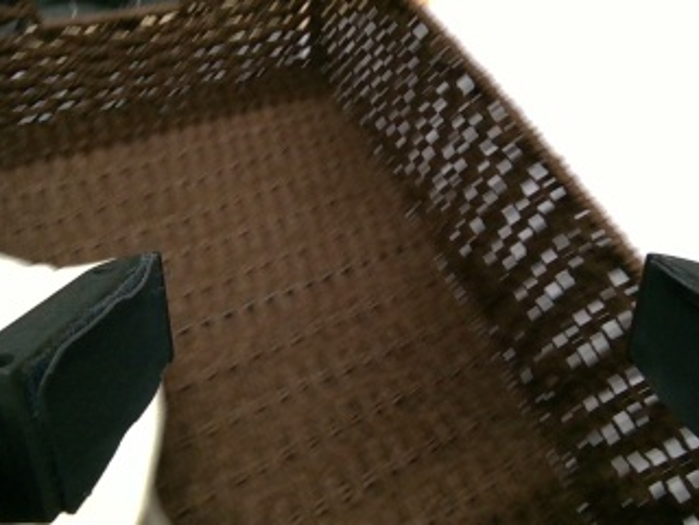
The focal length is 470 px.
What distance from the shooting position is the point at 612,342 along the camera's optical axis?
6.70 inches

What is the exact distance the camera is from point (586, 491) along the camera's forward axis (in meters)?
0.213

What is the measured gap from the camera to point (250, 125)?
336 millimetres

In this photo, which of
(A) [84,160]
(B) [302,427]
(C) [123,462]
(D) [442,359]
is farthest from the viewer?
(A) [84,160]

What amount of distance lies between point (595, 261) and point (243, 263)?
0.184 meters

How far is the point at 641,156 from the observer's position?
0.358 m

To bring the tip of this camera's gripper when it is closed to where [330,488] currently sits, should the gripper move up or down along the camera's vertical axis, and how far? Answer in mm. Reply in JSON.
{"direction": "down", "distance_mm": 95}

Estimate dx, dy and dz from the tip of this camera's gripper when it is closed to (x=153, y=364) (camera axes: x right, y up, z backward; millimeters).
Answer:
(-50, -12, 24)

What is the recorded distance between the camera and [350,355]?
248 mm

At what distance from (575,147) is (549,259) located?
0.213 meters

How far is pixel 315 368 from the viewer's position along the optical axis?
0.244 m

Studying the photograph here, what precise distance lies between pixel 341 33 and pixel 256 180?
4.43 inches

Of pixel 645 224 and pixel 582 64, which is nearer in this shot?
pixel 645 224

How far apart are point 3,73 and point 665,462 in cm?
39.4

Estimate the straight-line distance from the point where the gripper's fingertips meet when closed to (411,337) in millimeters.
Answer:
149

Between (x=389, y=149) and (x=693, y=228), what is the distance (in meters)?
0.222

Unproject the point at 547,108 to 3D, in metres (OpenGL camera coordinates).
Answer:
(0.163, 0.127, -0.382)

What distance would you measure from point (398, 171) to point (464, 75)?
0.326 feet

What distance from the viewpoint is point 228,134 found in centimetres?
33.0

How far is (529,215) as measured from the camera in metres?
0.193

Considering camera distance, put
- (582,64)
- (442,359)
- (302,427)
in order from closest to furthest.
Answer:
1. (302,427)
2. (442,359)
3. (582,64)

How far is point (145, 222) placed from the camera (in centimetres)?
28.6

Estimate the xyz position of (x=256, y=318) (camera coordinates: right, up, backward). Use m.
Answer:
(-0.050, -0.030, -0.256)

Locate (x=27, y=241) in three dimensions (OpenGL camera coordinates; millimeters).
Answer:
(-184, 12, -275)

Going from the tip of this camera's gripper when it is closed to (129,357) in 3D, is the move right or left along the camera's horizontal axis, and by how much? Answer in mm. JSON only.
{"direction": "left", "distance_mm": 51}

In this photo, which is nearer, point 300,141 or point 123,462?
point 123,462

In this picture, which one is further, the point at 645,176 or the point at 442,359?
the point at 645,176
